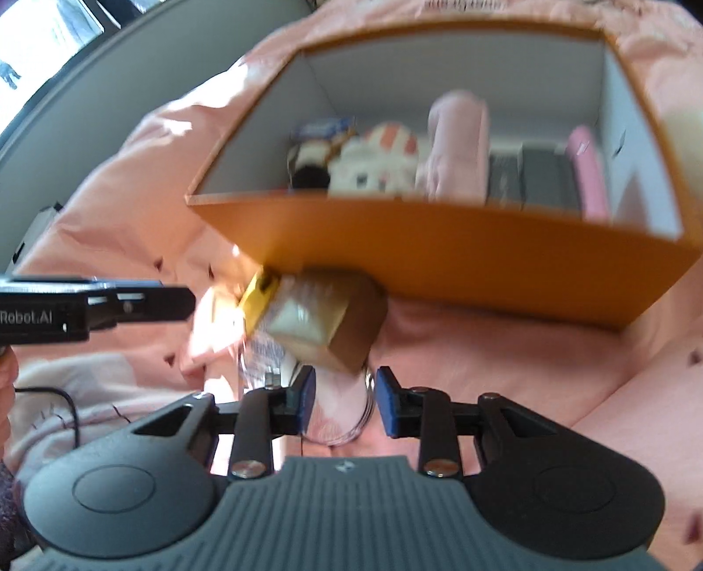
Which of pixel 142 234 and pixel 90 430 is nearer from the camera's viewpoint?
pixel 90 430

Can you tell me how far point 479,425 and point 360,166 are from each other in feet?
0.59

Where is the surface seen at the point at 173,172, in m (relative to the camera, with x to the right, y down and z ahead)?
(-0.195, -0.141, 0.318)

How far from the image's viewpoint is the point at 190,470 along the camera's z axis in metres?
0.05

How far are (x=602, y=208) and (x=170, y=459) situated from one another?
202 millimetres

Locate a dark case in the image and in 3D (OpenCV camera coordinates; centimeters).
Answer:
[545, 180], at (11.1, -6.5, 15.0)

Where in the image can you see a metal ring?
(364, 418)

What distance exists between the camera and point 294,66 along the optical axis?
26.0 centimetres

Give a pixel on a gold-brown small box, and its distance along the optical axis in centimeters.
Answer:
(334,321), 19.7 centimeters

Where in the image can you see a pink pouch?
(457,149)

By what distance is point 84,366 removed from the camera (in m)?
0.19

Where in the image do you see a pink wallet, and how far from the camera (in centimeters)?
(587, 171), 14.0 centimeters

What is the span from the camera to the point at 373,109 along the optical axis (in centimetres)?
32.6

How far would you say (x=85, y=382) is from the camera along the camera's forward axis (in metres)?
0.18

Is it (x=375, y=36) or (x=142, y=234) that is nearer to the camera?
(x=375, y=36)

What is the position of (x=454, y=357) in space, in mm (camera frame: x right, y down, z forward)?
(67, 37, 193)

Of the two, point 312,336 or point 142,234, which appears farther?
point 142,234

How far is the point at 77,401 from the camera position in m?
0.17

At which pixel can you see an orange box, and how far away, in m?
(440, 255), 0.161 m

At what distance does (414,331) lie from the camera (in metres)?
0.21

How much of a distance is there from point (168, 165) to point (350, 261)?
10.40 inches

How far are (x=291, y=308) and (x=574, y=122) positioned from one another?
317 mm

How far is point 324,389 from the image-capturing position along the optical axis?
22.4 cm
